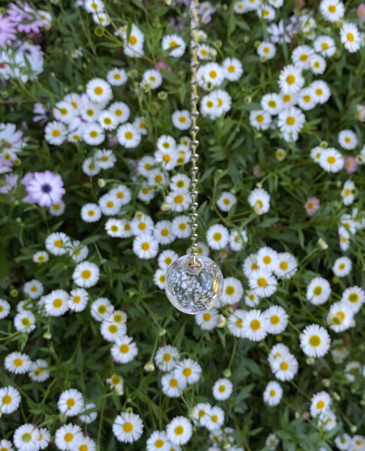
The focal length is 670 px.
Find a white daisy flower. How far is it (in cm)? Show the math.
Position in the image: (314, 341)
Edges: (310, 325), (319, 356)
Size in the image = √((319 - 310)² + (356 - 325)²) = 32 px
Actual size ≈ 2.5 cm
Depth = focal length · actual size / size in the image = 670 · 2.5 / 32 = 52.3 cm
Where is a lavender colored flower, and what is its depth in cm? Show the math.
Position in the image: (45, 188)
Edges: (25, 188), (64, 189)
Size in the image = √((64 - 25)² + (189 - 188)²) = 39 px
Actual size ≈ 2.9 cm
Depth = focal length · actual size / size in the image = 670 · 2.9 / 39 = 49.8 cm
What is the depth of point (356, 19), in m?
0.558
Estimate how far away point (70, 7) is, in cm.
56.8
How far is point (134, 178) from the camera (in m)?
0.526
